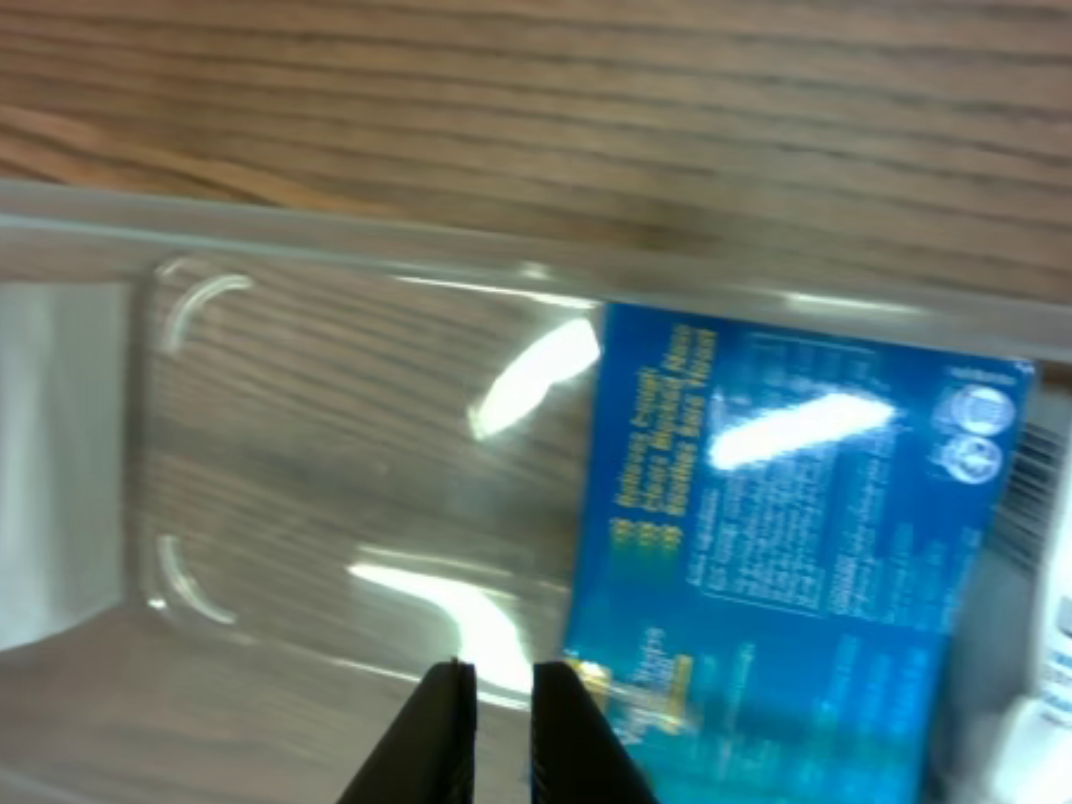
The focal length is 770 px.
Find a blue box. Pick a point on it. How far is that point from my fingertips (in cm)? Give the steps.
Where the fingertips would meet: at (487, 706), depth ~ 9.5 cm
Blue box: at (805, 449), depth ~ 15.2 cm
Ahead = object depth - fingertip depth = 15.2 - 9.5 = 5.7 cm
Right of the fingertips ~ 6.3 cm
Down from the fingertips ~ -3.0 cm
Distance = sqrt(ahead**2 + right**2 + down**2) = sqrt(5.7**2 + 6.3**2 + (-3.0)**2) = 9.0 cm
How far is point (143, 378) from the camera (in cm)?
21.8
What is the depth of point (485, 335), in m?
0.196
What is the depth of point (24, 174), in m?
0.213
